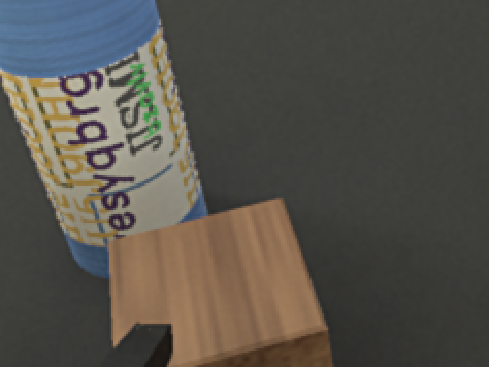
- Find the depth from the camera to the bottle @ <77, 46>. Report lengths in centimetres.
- It's about 19.5 centimetres away.
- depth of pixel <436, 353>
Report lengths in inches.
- Pixel <436, 353> sits about 8.1 inches away.
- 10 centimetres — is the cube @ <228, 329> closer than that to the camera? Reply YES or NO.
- NO
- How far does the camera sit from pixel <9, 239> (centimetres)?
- Pixel <9, 239> sits about 27.3 centimetres away.
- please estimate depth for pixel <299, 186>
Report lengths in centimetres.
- It's roughly 27.0 centimetres from the lens.
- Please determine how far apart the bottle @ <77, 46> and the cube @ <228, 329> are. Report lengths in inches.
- About 3.3 inches apart.
